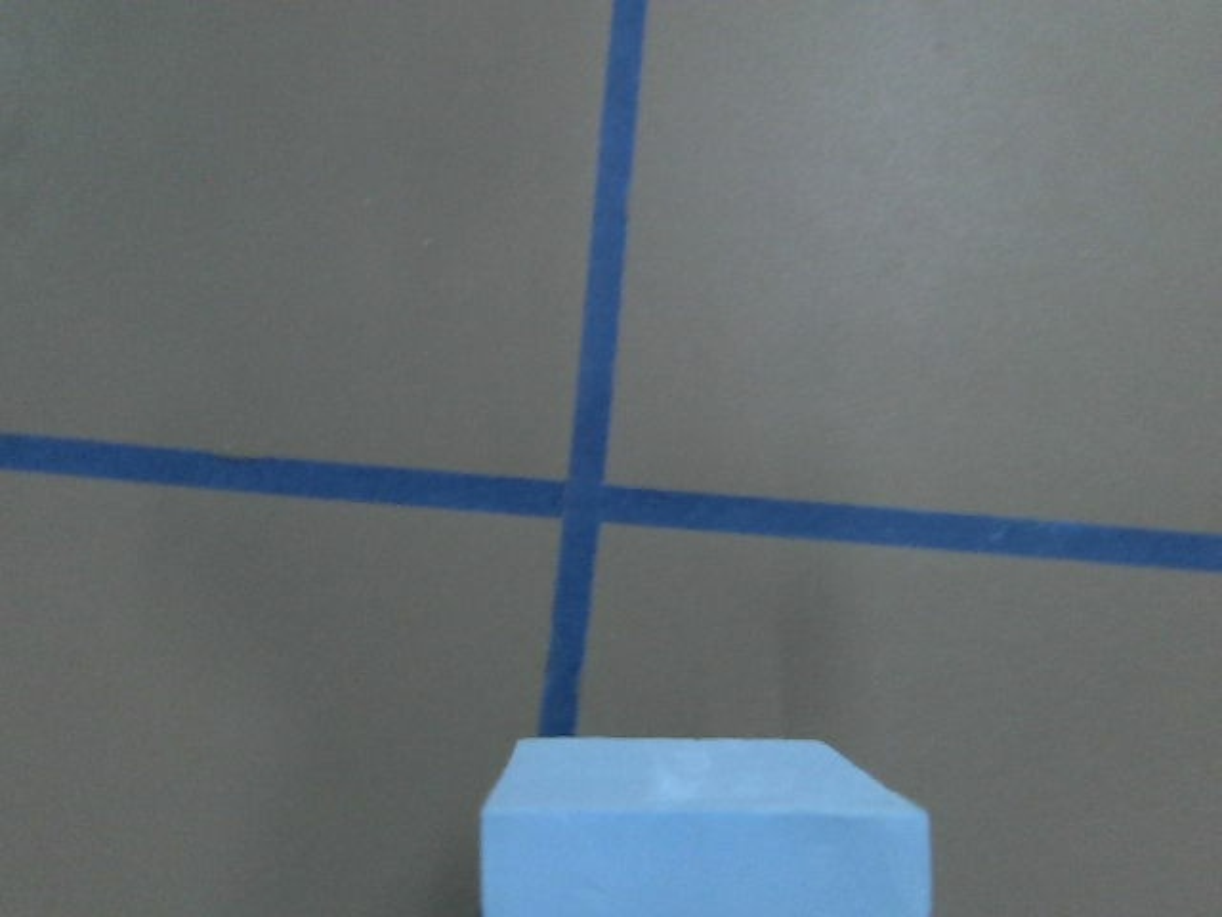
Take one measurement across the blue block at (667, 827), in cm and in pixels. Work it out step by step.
Physical span ≈ 6.6 cm
Endpoints: (482, 827), (927, 827)
Apparent span = 927 − 482 = 445 px
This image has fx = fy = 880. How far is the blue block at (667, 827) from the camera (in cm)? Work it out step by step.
Distance from the camera = focal length × physical span ÷ apparent span = 880 × 6.6 ÷ 445 = 13.1 cm
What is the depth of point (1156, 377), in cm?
23.5
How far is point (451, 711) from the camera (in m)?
0.225
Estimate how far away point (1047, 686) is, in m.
0.223
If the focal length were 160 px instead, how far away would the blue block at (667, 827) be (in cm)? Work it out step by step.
Distance from the camera = focal length × physical span ÷ apparent span = 160 × 6.6 ÷ 445 = 2.4 cm
